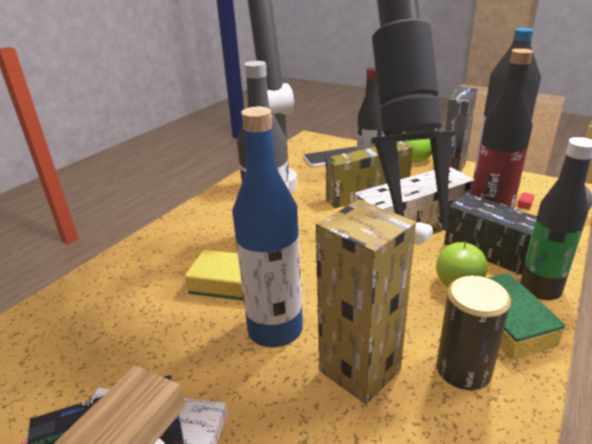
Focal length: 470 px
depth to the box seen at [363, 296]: 46cm.
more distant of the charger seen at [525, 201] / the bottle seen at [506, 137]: The charger.
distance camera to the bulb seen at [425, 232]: 50cm.
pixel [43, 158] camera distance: 202cm.
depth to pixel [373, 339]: 49cm.
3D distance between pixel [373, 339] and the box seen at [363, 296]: 6cm.
